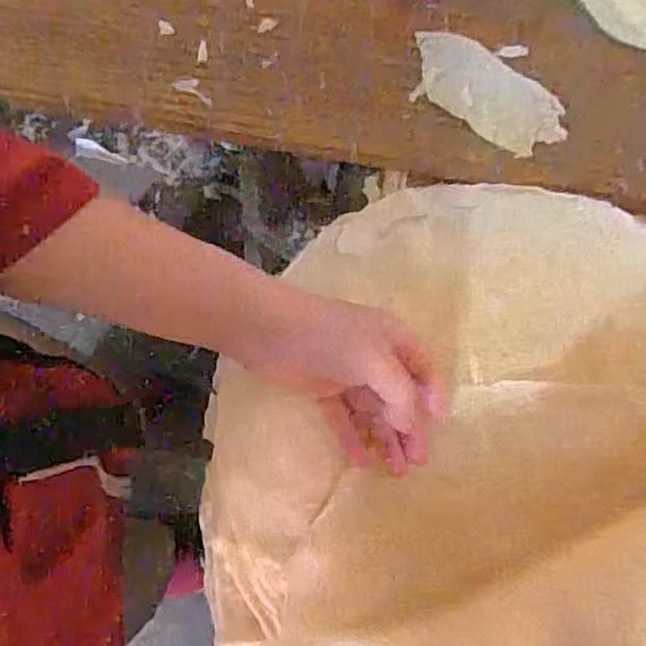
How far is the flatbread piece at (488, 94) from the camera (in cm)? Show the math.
Edge pixels: (417, 50), (567, 134)
Actual span ≈ 11.8 cm
Apparent span = √((567 − 417)² + (134 − 50)²) = 172 px
Focal length ≈ 700 px
Depth = focal length × actual span ÷ apparent span = 700 × 11.8 ÷ 172 = 48.0 cm
